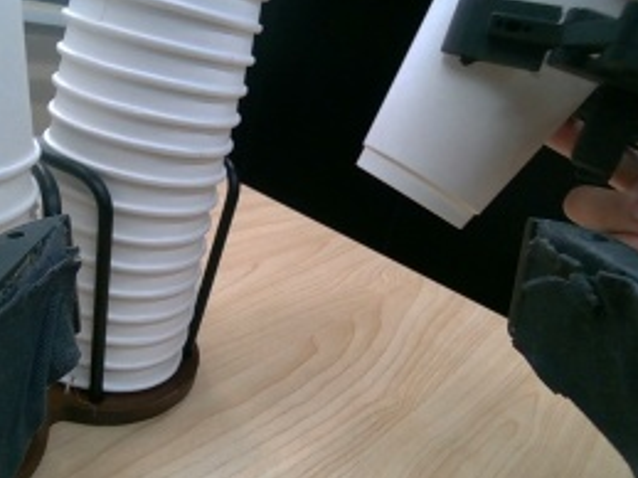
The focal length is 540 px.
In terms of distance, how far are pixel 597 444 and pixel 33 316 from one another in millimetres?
383

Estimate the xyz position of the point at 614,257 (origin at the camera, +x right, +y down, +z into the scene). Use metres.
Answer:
(0.045, 0.003, 0.090)

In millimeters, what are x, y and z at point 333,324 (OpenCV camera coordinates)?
(10, 65, 413)

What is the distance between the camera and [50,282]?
83mm

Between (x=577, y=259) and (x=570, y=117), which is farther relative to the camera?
(x=570, y=117)

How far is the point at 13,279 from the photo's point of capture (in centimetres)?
7.4

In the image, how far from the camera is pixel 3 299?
0.229 feet

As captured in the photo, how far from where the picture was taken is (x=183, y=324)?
0.276m

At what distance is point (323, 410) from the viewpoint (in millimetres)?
317

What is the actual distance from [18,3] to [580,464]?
0.374 metres

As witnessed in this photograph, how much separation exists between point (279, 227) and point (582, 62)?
39.1 cm

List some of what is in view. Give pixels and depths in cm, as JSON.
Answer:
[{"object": "cup", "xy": [484, 77], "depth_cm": 22.4}]

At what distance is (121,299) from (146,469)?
8.0cm

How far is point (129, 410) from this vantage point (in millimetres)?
255

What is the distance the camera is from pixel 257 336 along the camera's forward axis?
0.366 meters

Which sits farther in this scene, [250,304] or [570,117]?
[250,304]

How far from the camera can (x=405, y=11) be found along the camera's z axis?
1101 millimetres

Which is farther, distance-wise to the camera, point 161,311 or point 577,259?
point 161,311
